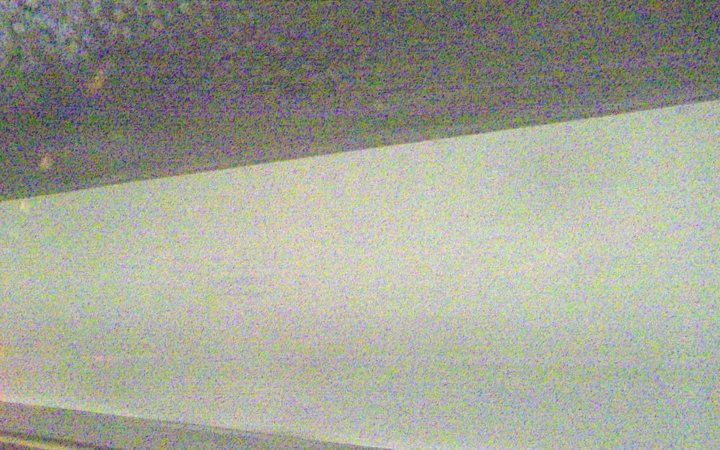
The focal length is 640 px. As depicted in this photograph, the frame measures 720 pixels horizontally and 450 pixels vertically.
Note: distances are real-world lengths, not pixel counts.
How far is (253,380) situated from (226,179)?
231 cm

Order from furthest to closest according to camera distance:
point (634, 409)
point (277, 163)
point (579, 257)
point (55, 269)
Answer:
point (55, 269) > point (277, 163) > point (579, 257) > point (634, 409)

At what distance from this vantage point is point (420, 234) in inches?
264

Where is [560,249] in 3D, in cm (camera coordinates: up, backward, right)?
(-23, -620, 181)

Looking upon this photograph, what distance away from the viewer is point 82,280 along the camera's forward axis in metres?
8.83

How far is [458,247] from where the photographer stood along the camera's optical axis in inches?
259

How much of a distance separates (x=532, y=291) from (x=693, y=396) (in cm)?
152

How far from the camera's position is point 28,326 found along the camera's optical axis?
9245 mm

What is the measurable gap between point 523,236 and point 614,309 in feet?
3.26

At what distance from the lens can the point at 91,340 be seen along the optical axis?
862 centimetres

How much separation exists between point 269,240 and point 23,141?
4.10m

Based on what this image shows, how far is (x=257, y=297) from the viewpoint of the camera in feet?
24.7

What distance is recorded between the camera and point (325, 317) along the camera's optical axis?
23.5ft

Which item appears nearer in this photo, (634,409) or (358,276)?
(634,409)

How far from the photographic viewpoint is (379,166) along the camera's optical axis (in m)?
6.80

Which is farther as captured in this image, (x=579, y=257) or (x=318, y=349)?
(x=318, y=349)

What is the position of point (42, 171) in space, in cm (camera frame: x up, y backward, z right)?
(75, -879, -452)

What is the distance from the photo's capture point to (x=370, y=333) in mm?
6877

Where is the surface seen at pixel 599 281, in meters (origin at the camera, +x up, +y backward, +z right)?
(-0.50, -6.06, 2.11)

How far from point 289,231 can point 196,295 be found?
5.12ft

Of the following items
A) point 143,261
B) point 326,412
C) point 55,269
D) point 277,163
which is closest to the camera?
point 326,412

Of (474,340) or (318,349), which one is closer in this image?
(474,340)

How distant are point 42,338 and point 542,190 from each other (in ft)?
23.8
